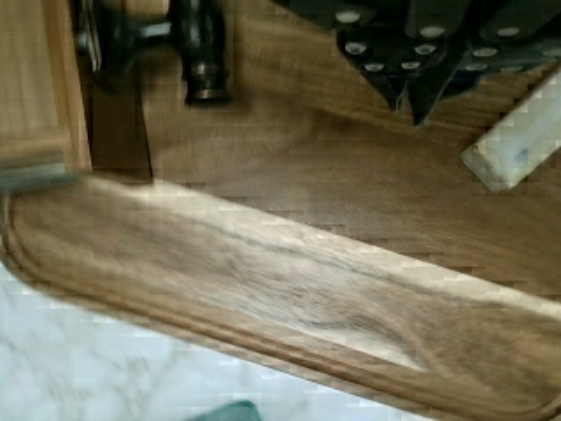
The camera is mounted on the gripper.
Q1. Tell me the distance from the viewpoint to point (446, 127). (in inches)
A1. I'd estimate 13.2 inches.

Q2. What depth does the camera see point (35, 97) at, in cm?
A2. Maybe 32.9 centimeters.

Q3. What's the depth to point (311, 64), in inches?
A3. About 13.4 inches.

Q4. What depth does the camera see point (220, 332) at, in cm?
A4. Roughly 34.0 centimeters from the viewpoint.

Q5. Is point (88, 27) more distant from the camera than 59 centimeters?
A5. no

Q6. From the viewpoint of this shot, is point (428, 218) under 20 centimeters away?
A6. no

